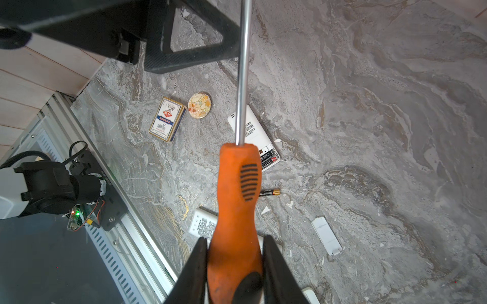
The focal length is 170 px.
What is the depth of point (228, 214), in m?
0.076
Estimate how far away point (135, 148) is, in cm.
41.9
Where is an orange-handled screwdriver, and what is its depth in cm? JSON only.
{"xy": [234, 272], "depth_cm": 7.5}
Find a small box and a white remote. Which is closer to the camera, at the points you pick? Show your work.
Small box: at (171, 111), depth ≈ 38.8 cm
White remote: at (203, 224), depth ≈ 33.9 cm
Comparison: 33.9 < 38.8
Answer: white remote
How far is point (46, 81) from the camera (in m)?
0.474
